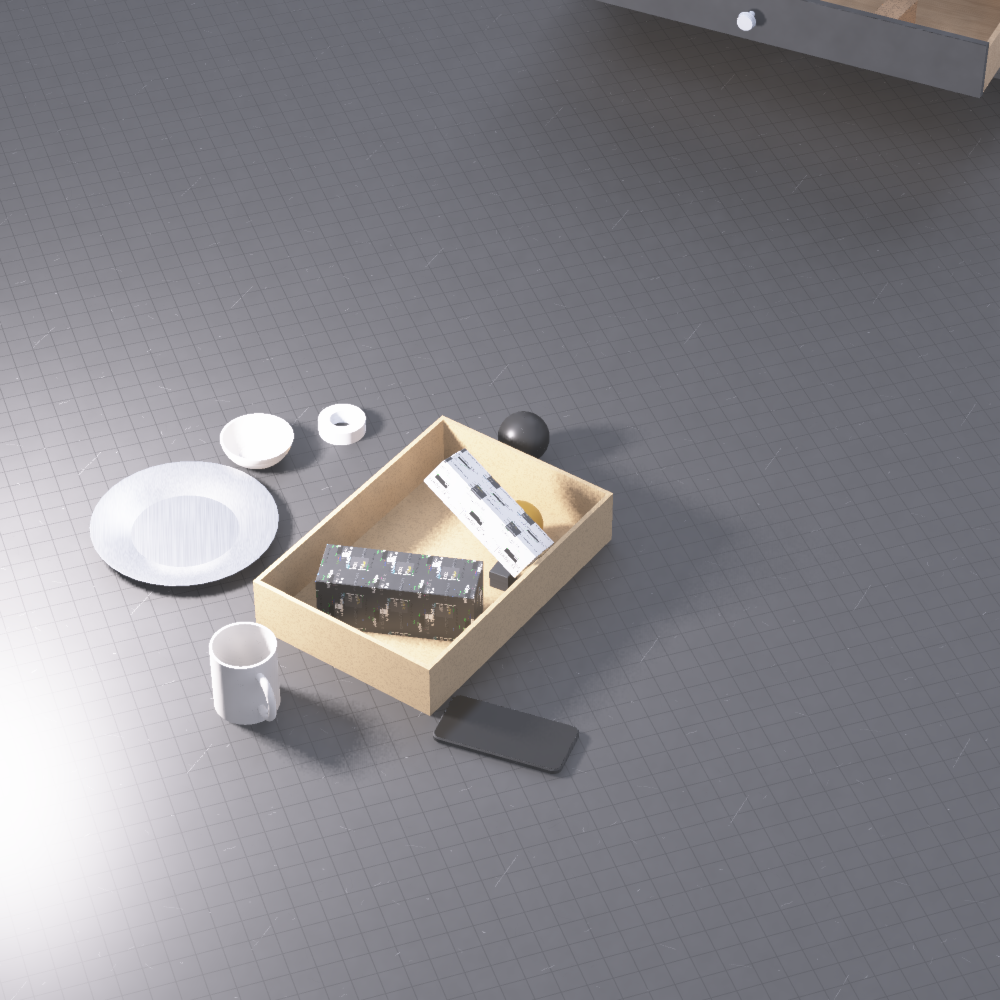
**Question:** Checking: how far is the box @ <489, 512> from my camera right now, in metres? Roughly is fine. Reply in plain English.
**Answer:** Somewhere near 3.5 metres.

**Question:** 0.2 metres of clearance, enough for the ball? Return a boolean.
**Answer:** True

